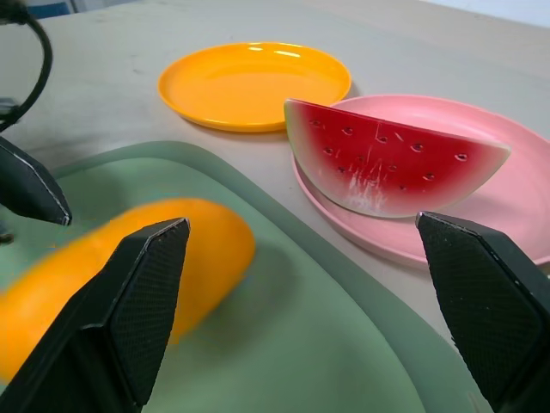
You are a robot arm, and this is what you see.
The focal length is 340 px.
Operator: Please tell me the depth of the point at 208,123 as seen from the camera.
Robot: ~29.5 cm
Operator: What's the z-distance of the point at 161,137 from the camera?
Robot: ~30.2 cm
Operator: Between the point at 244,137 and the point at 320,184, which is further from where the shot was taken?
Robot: the point at 244,137
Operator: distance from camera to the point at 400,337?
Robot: ~16.4 cm
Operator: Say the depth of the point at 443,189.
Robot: ~20.8 cm
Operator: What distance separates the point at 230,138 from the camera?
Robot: ~29.7 cm
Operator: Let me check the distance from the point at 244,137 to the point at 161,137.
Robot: ~7.5 cm
